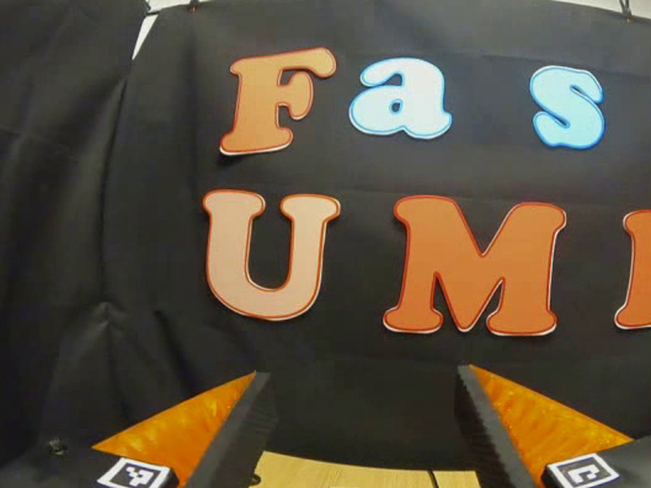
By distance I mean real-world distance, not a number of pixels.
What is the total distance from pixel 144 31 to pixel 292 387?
120.4 cm

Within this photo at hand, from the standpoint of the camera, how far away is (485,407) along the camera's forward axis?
109mm

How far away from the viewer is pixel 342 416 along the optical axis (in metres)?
0.74

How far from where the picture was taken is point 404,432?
71.3 cm

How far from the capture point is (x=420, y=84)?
29.05 inches

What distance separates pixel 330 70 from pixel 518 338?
0.74 m

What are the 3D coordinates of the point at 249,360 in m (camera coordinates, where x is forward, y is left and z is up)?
(0.793, 0.162, -0.284)

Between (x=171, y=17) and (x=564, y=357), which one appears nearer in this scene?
(x=564, y=357)

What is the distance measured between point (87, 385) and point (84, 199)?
0.48 meters

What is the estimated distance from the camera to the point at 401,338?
2.371ft

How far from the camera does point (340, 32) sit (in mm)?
793

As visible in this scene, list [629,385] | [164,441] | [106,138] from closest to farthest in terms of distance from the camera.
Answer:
1. [164,441]
2. [629,385]
3. [106,138]

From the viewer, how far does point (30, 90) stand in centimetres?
58.8

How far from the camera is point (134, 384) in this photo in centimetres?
79.6

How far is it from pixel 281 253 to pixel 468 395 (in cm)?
67.4

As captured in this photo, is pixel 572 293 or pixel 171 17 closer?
pixel 572 293

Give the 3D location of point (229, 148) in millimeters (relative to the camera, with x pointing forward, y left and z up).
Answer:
(820, 214, 234)

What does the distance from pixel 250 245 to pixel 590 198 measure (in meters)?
0.70

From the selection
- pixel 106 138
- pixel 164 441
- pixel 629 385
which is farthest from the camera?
pixel 106 138

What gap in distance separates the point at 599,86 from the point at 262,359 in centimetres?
99.4

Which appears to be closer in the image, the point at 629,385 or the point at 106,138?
the point at 629,385

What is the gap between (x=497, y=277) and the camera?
0.68 metres

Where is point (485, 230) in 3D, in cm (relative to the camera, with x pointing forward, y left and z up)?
(69.2, -29.8, 2.3)
